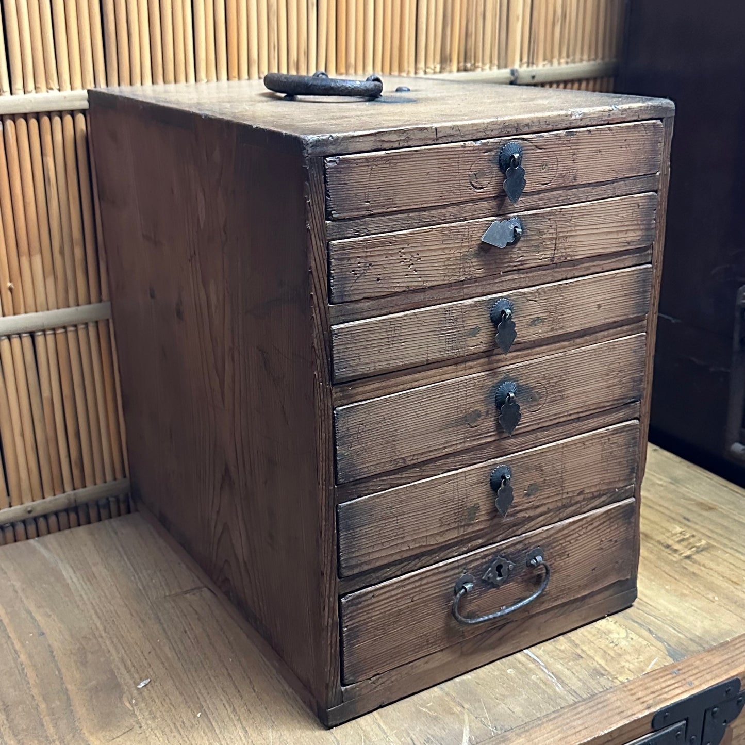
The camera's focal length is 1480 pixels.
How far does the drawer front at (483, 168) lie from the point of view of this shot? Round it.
104 cm
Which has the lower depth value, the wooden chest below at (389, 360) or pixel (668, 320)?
The wooden chest below at (389, 360)
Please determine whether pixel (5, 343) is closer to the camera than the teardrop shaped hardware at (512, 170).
No
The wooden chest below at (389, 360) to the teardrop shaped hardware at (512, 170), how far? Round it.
16 cm
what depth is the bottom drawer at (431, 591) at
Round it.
112 cm
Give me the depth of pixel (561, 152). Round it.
108 cm
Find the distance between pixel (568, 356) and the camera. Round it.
113 cm
